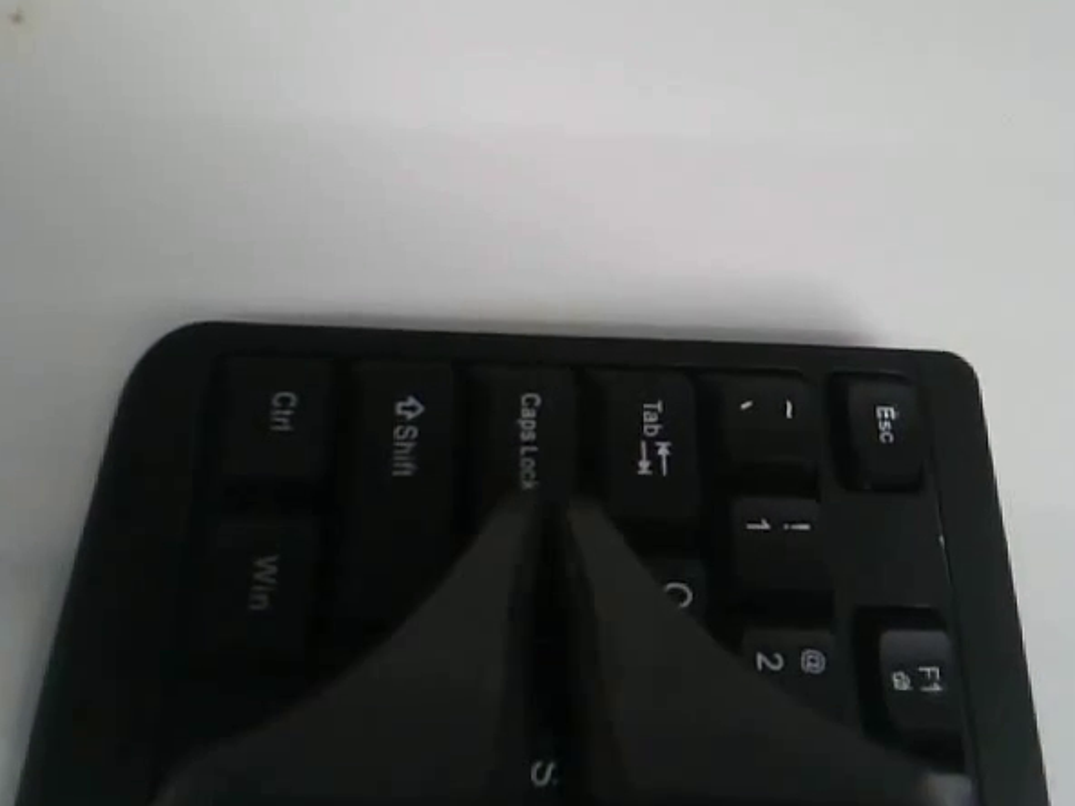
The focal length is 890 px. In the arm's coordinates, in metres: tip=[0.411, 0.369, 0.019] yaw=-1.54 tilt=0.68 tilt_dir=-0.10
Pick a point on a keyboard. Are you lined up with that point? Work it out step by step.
Keyboard: at (301, 479)
Going straight down, the gripper lands at: (524, 609)
Error right in the image ≈ -0.034 m
Error up in the image ≈ 0.017 m
Image right, in the arm's axes = (cos(yaw), sin(yaw)) = (cos(-1.54), sin(-1.54)) = (0.031, -1.000)
Image up, in the arm's axes = (-sin(yaw), cos(yaw)) = (1.000, 0.031)
Move = error right × image right + error up × image up = -0.034 × (0.031, -1.000) + 0.017 × (1.000, 0.031) = (0.016, 0.035) m
Goal = tip + move = (0.411, 0.369) + (0.016, 0.035) = (0.427, 0.404) m
Distance to move = √(0.016² + 0.035²) = 0.038 m
Lined up (within 0.02 m)? 0.038 ≥ 0.02, so no
